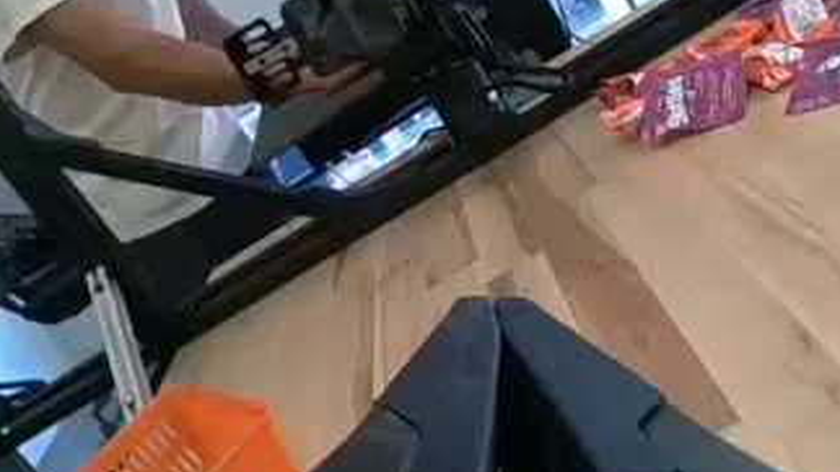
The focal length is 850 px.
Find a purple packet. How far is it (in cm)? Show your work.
Pixel: (696, 97)
Edges: (643, 112), (744, 87)
Apparent size = √((744 - 643)² + (112 - 87)²) = 104 px
Real size ≈ 7.2 cm
Depth = focal length · real size / apparent size = 850 · 7.2 / 104 = 58.8 cm
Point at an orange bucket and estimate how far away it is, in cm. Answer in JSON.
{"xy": [229, 457], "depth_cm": 42.5}
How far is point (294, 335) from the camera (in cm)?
67.4
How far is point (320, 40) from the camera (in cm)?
53.2
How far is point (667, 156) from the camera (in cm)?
56.9
